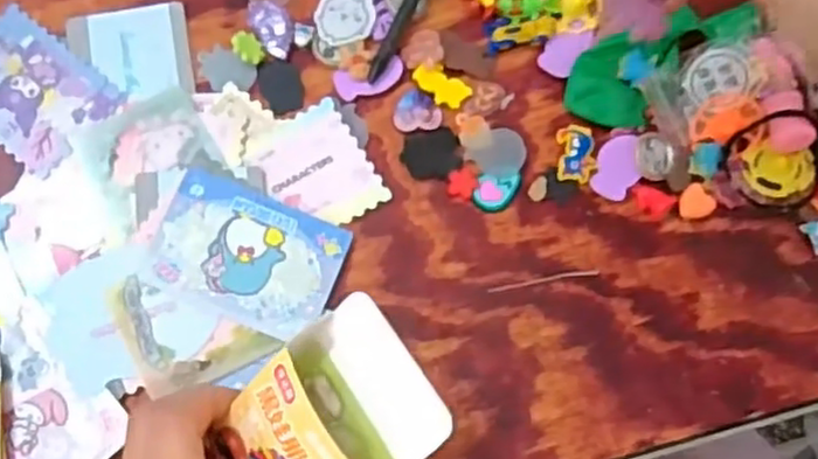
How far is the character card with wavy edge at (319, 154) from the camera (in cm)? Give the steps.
Edge pixels: (281, 120), (348, 225)
Real size ≈ 6.3 cm
Apparent size = √((348 - 281)² + (225 - 120)²) = 125 px
Focal length ≈ 830 px
Depth = focal length · real size / apparent size = 830 · 6.3 / 125 = 41.8 cm
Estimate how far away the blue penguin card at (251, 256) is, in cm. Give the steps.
Edge pixels: (163, 216), (331, 295)
Real size ≈ 9.0 cm
Apparent size = √((331 - 163)² + (295 - 216)²) = 186 px
Depth = focal length · real size / apparent size = 830 · 9.0 / 186 = 40.2 cm
